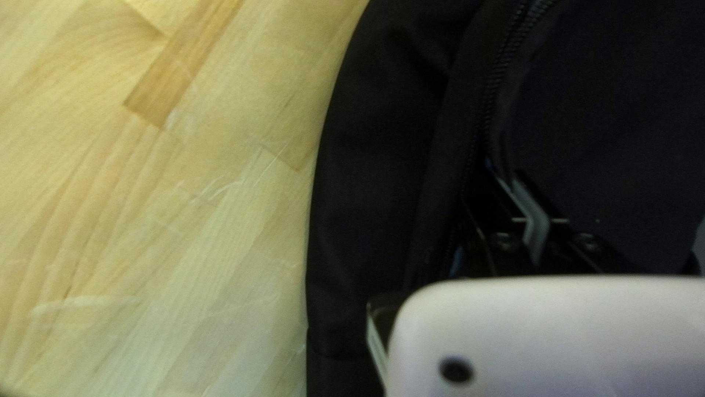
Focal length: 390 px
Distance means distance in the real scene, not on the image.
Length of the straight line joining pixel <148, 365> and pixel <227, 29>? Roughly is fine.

Straight line: 6 inches.

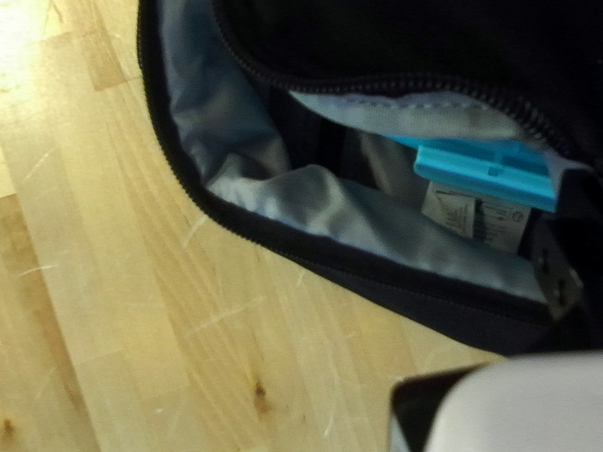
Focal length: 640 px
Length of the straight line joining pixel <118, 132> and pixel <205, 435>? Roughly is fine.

Straight line: 6 inches.

